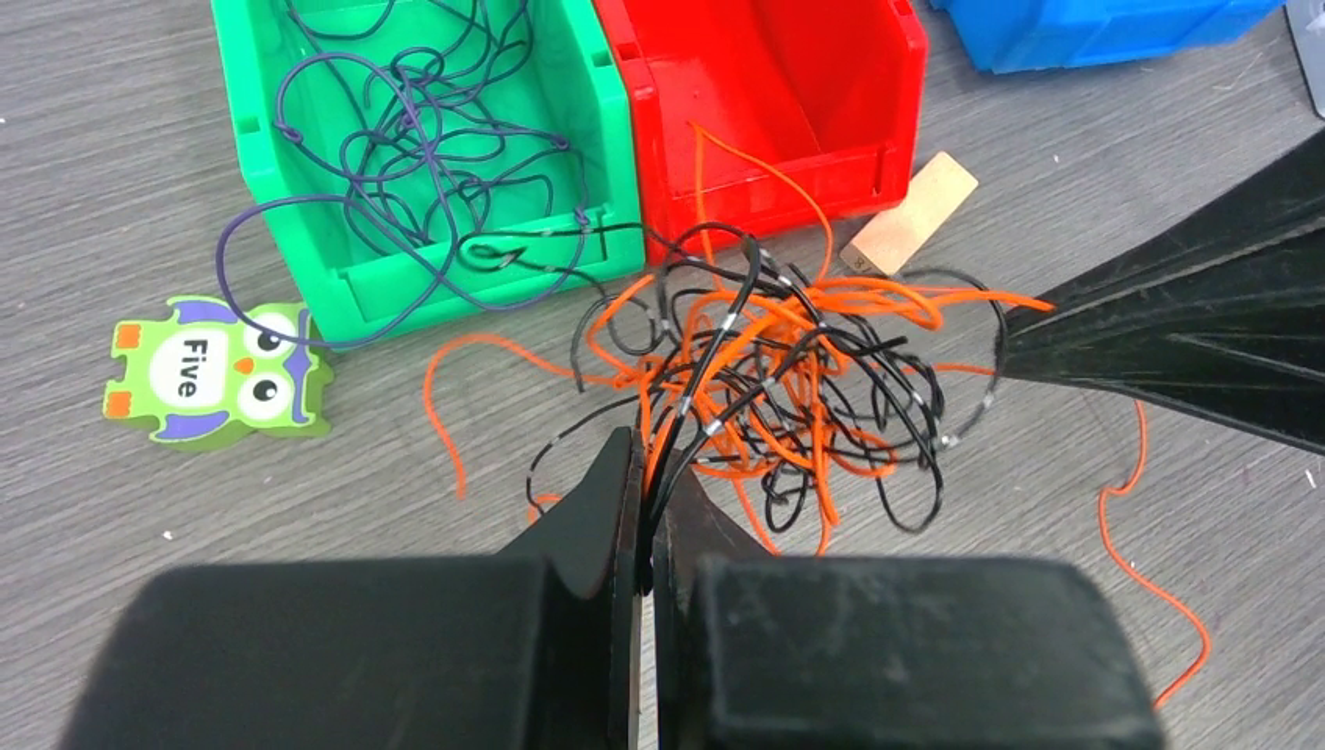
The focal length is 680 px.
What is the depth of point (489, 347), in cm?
27.5
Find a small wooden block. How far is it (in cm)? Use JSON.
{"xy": [899, 230], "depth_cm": 30.5}
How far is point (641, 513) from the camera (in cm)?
11.0
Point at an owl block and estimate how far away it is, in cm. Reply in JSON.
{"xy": [222, 382], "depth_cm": 23.7}
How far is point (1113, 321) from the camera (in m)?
0.148
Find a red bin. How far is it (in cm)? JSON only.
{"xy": [792, 74], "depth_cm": 33.0}
